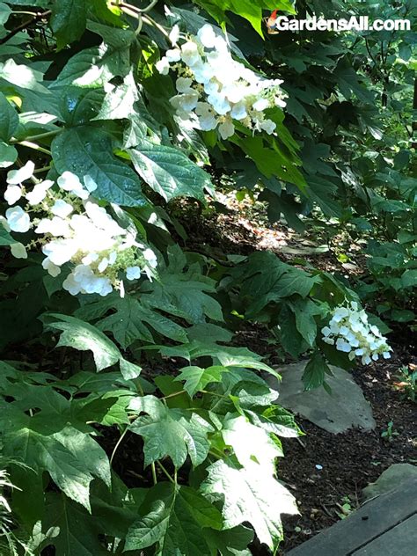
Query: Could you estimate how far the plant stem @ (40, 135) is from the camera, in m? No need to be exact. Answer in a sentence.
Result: Measured from the camera, the plant stem @ (40, 135) is 1.7 m away.
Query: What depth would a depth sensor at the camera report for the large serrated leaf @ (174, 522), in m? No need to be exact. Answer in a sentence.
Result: The camera sees the large serrated leaf @ (174, 522) at a depth of 1.9 m.
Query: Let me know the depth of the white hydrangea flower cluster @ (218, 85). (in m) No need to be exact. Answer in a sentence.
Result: In camera coordinates, the white hydrangea flower cluster @ (218, 85) has a depth of 1.7 m.
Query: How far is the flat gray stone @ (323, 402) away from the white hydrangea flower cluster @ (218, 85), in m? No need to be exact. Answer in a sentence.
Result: The real-world distance between the flat gray stone @ (323, 402) and the white hydrangea flower cluster @ (218, 85) is approximately 2.3 m.
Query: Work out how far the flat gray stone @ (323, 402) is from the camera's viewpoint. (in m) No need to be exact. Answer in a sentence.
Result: The distance from the camera to the flat gray stone @ (323, 402) is 3.8 m.
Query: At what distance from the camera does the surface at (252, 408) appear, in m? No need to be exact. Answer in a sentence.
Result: The surface at (252, 408) appears at a camera distance of 2.0 m.
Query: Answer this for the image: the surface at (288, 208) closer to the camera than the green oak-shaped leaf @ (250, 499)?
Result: no
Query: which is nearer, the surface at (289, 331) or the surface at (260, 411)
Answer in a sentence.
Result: Of the surface at (260, 411) and the surface at (289, 331), the one nearer the lens is the surface at (260, 411).
